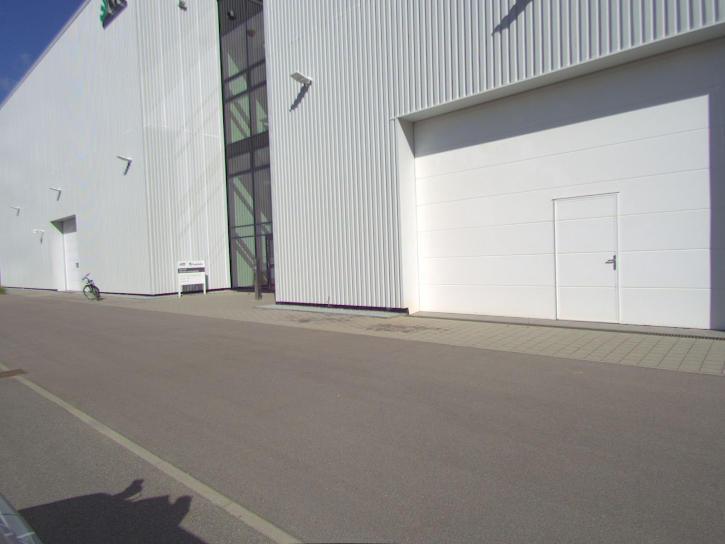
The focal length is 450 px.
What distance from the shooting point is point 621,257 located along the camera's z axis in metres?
8.00

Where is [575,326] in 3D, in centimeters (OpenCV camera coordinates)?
(392, 97, 846)

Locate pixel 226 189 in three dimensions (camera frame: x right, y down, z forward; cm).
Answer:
(-664, -392, 2178)

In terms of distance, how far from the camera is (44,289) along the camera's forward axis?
29.6 metres

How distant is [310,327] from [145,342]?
11.1 feet

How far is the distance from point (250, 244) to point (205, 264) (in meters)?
2.66

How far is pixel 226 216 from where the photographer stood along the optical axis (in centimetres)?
2176

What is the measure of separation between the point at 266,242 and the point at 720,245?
1578 centimetres

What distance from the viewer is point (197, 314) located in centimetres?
1292

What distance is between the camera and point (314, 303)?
40.1ft

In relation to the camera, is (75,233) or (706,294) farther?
(75,233)

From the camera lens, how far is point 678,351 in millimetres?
6049

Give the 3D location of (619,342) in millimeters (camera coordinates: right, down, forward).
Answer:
(3728, 1000, 6702)

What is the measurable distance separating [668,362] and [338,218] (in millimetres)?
7678

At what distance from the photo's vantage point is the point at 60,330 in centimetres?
1145

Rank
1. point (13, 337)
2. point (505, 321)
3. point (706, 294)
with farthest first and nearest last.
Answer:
point (13, 337) > point (505, 321) > point (706, 294)

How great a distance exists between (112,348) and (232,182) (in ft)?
48.2

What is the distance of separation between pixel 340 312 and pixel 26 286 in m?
32.4

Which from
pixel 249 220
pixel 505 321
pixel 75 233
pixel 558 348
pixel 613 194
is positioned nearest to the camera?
pixel 558 348

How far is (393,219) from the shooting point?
34.1 ft

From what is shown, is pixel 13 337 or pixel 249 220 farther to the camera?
pixel 249 220

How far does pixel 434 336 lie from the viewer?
26.1 ft

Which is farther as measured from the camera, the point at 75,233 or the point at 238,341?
the point at 75,233
